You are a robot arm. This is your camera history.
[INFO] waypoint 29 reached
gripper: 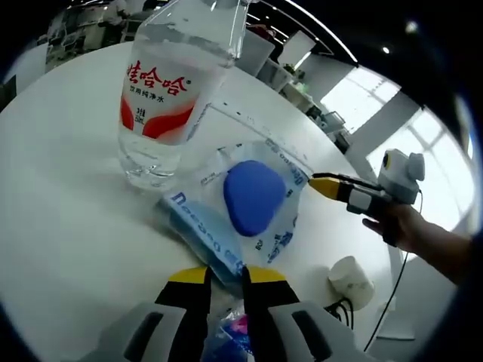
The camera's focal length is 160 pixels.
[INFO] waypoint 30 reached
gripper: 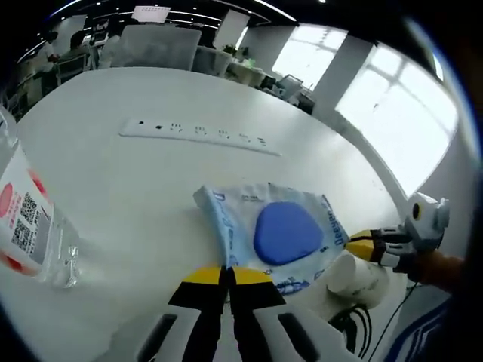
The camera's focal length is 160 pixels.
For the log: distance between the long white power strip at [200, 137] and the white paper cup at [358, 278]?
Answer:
approx. 29.9 centimetres
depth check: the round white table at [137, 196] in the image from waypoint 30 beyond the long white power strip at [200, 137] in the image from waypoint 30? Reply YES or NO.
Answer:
NO
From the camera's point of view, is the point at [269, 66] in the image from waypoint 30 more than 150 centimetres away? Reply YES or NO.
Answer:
YES
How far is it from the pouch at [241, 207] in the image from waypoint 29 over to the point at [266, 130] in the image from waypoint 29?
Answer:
approx. 20.8 centimetres
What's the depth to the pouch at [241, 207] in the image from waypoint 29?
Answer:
approx. 16.3 centimetres
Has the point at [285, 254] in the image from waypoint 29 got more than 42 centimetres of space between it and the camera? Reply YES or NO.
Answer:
NO
